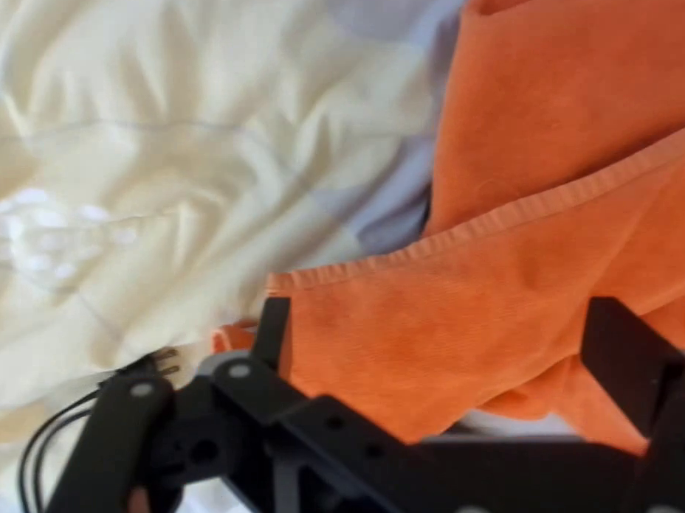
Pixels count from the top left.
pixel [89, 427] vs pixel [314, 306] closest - Pixel [89, 427].
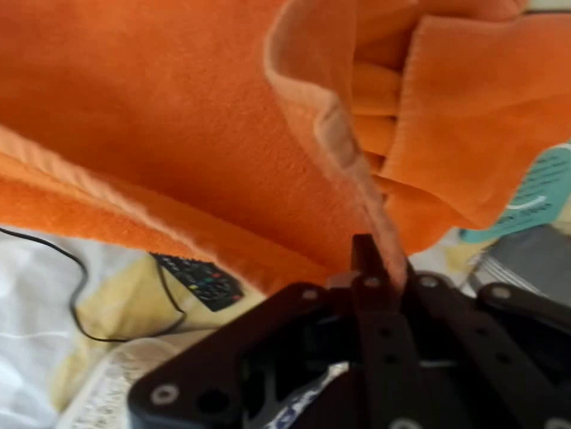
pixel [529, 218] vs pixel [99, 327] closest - Pixel [99, 327].
